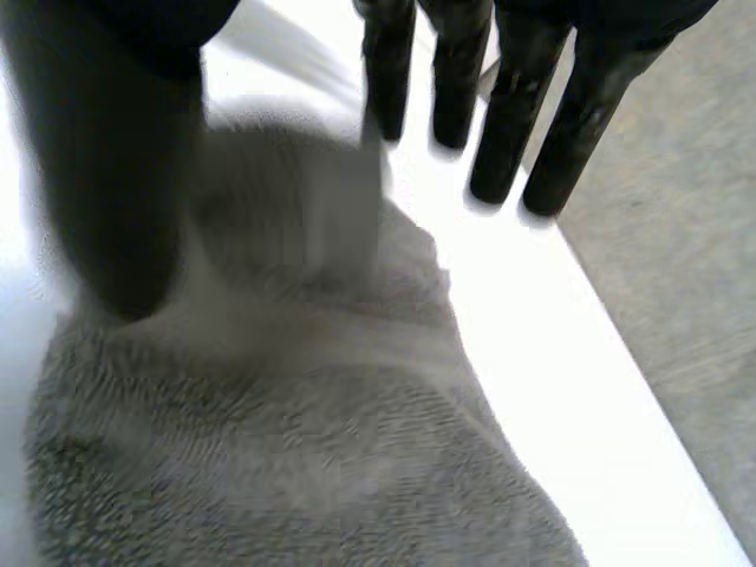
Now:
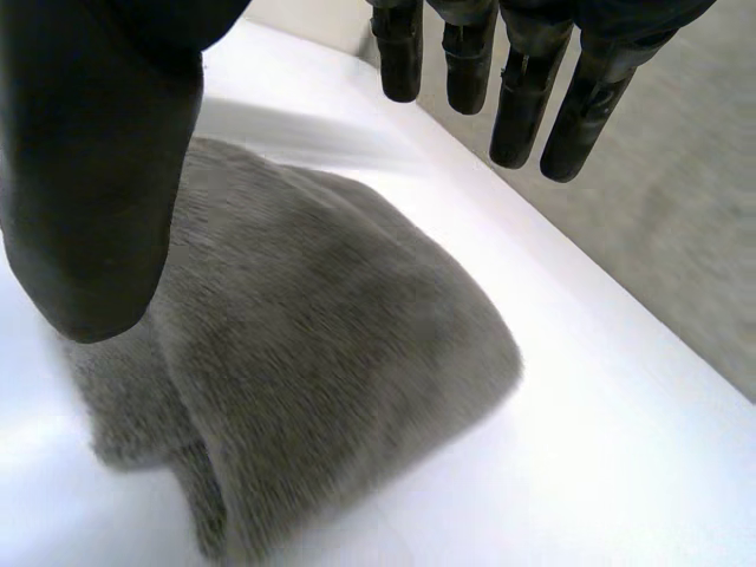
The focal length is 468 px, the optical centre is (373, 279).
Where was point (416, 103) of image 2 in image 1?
hidden
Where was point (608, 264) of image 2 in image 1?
[673, 410]
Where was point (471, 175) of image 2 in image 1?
[553, 256]
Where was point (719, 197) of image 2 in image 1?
out of view
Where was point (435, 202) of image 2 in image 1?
[510, 278]
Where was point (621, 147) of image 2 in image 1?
[738, 288]
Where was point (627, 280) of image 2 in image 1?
[689, 438]
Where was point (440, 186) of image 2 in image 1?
[519, 259]
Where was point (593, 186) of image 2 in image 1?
[686, 318]
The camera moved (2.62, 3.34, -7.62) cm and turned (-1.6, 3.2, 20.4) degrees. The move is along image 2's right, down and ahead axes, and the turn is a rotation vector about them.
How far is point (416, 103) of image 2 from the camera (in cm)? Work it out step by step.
Same point in image 1: hidden, so can't triangulate
Depth by eye ≈ 83.2 cm
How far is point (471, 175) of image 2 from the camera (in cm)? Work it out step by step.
Same point in image 1: (553, 256)
Lens distortion: small
Corrected for the turn = (553, 256) rotated by (1.6, -3.2, -20.4) degrees = (504, 188)
Disparity in x = 504 − 471 = 33 px
Pixels from centre = 504 − 373 = 131 px
Depth = (focal length × move right − pixels from centre × move ahead) / disparity = (468 × 2.62 − 131 × (-7.62)) / 33 = (1226.16 − (-998.22)) / 33 = 2224.38 / 33 = 67.4 cm
